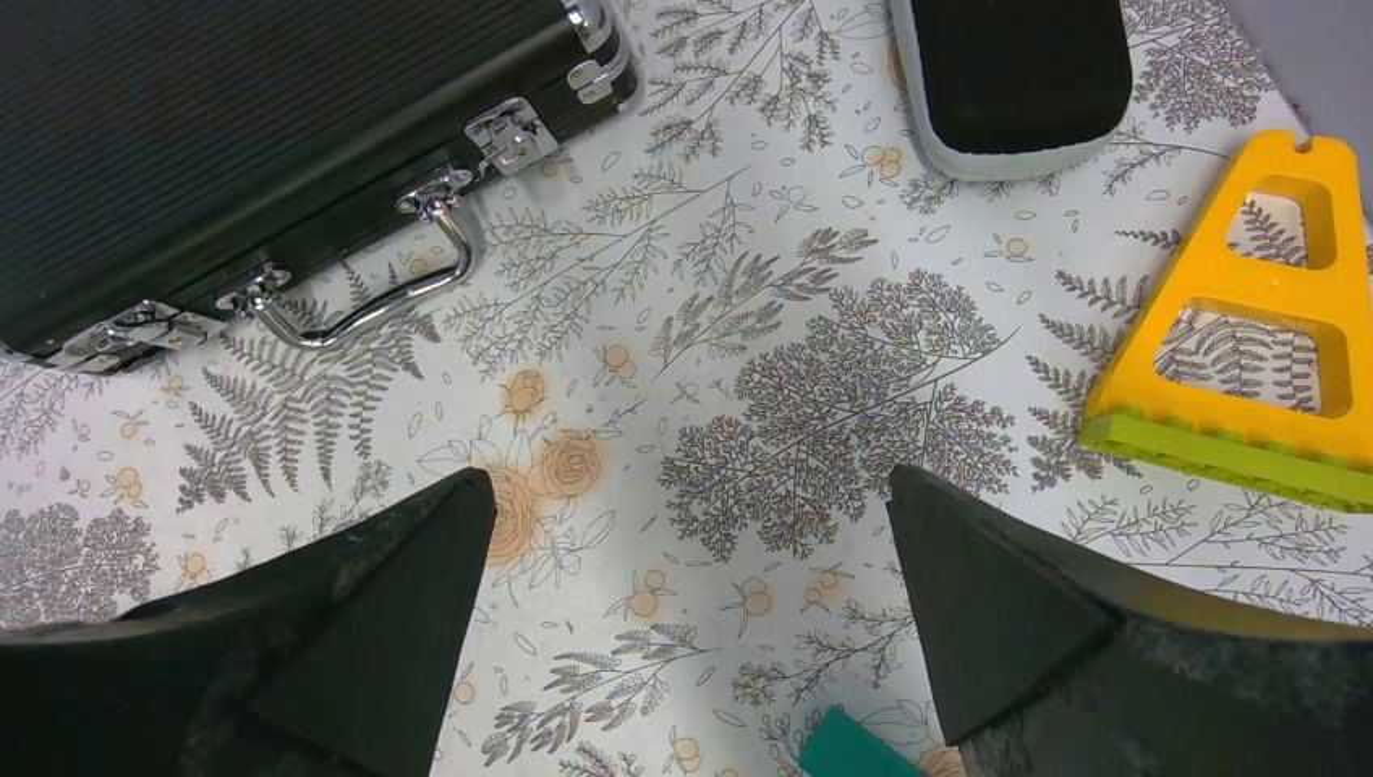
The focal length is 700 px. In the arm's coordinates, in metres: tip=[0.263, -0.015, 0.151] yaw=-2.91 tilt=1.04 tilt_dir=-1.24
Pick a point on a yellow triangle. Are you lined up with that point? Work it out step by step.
Yellow triangle: at (1279, 284)
Going straight down, the gripper lands at: (754, 493)
Error right in the image ≈ 0.196 m
Error up in the image ≈ 0.074 m
Image right, in the arm's axes = (cos(yaw), sin(yaw)) = (cos(-2.91), sin(-2.91)) = (-0.973, -0.230)
Image up, in the arm's axes = (-sin(yaw), cos(yaw)) = (0.230, -0.973)
Move = error right * image right + error up * image up = 0.196 * (-0.973, -0.230) + 0.074 * (0.230, -0.973) = (-0.174, -0.117) m
New position = tip + move = (0.263, -0.015) + (-0.174, -0.117) = (0.089, -0.132) m
Distance to move = sqrt((-0.174)^2 + (-0.117)^2) = 0.210 m
Lined up (within 0.02 m)? 0.210 >= 0.02, so no
